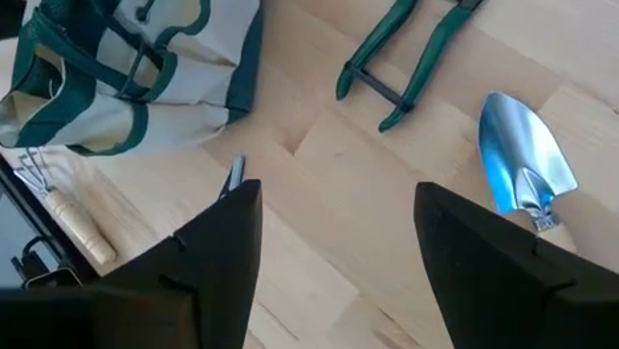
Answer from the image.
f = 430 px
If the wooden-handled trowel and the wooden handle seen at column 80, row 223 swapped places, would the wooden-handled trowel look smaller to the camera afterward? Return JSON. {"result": "yes"}
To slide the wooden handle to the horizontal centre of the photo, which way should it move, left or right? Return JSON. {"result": "right"}
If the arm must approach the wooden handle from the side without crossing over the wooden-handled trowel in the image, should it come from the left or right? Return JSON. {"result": "left"}
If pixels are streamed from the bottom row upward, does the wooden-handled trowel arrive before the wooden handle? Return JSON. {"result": "no"}
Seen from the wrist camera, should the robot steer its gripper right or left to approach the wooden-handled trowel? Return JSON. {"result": "right"}
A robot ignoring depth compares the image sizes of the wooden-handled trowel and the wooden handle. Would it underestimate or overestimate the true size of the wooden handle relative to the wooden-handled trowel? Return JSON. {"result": "underestimate"}
